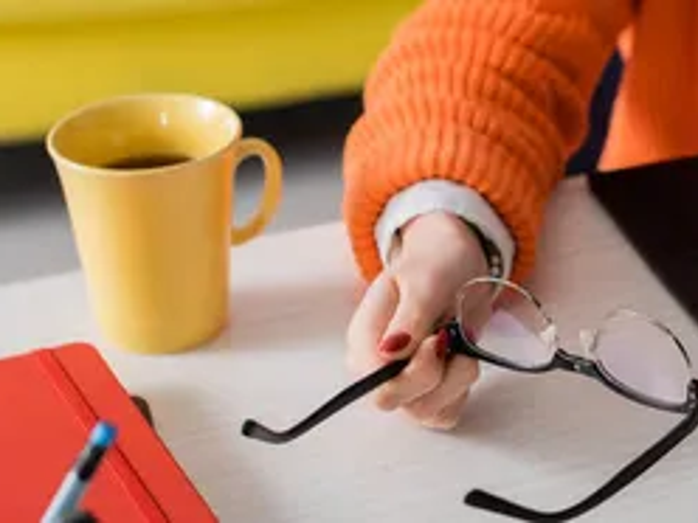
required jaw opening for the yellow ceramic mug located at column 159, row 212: 12 centimeters
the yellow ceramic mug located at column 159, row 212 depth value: 135 centimeters
